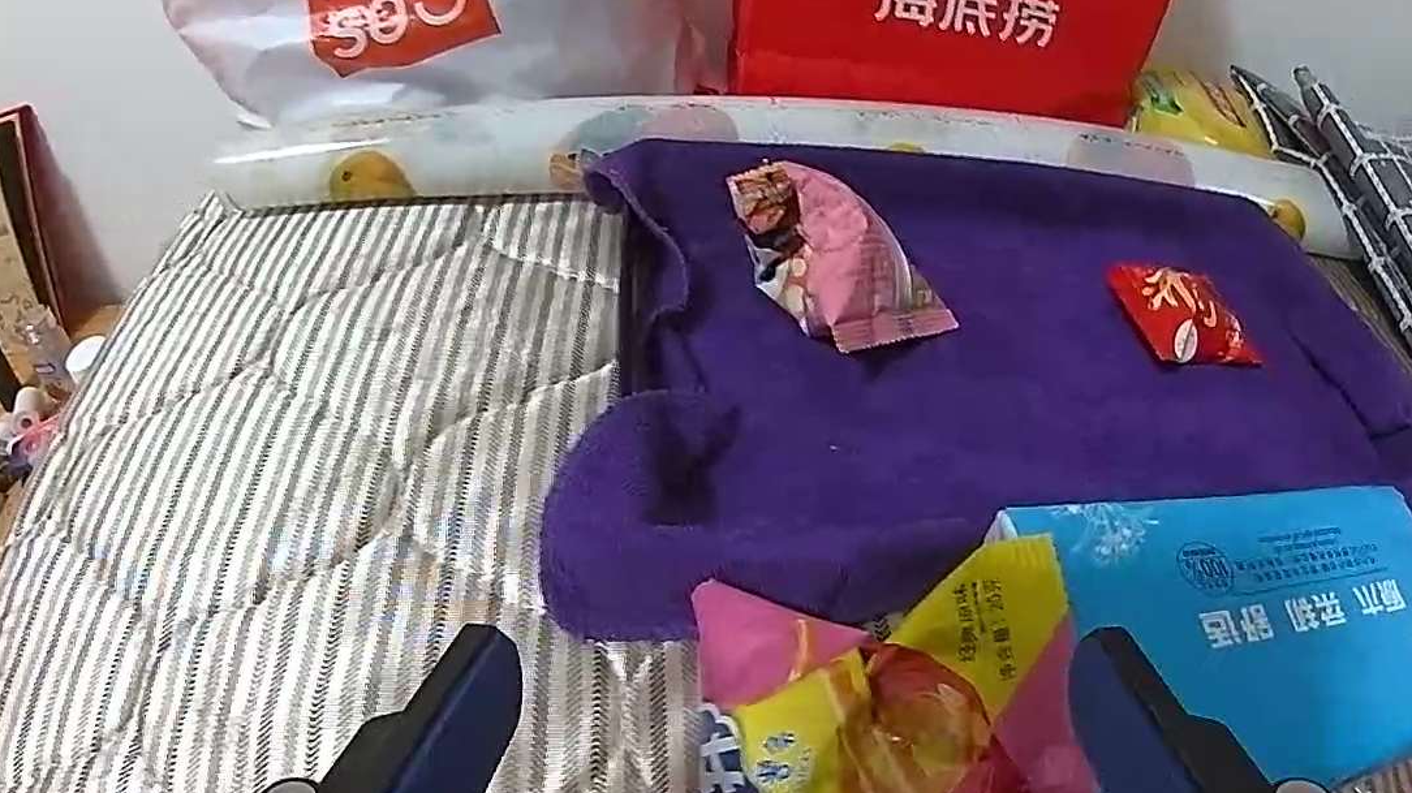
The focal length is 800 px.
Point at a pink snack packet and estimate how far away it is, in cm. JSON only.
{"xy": [847, 272], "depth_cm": 26.4}
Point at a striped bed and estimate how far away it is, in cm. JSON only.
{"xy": [262, 505], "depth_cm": 22.0}
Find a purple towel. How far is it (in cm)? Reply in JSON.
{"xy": [977, 414], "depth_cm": 28.2}
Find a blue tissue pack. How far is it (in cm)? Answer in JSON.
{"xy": [1264, 625], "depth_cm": 16.4}
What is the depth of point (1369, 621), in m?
0.17
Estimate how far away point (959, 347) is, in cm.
30.6
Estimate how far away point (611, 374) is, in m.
0.28
